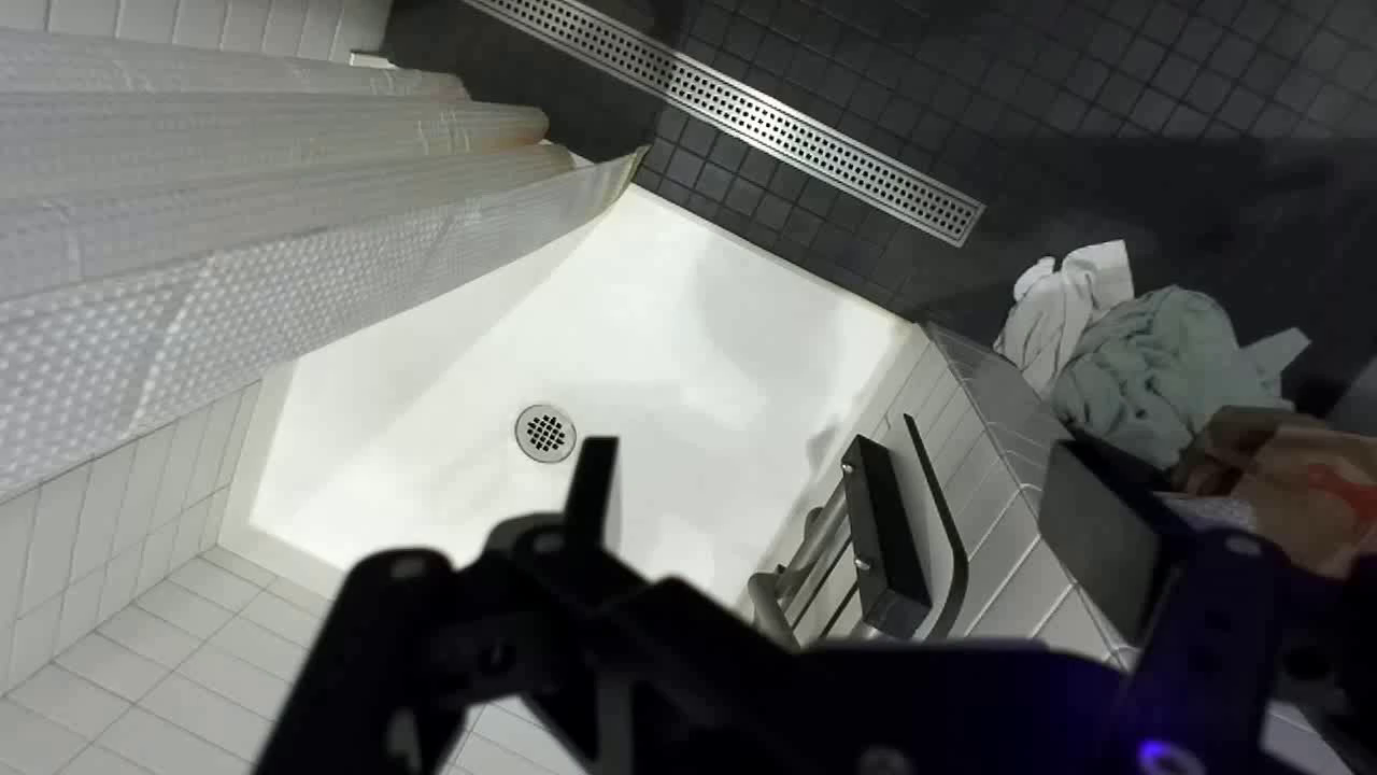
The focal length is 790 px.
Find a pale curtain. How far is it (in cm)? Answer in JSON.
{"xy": [268, 237], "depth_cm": 44.9}
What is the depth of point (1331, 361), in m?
1.16
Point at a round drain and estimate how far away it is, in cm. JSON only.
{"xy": [545, 432], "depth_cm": 146.9}
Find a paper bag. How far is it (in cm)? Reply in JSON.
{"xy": [1312, 485], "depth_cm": 95.2}
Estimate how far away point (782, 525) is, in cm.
143.6
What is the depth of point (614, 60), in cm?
121.9
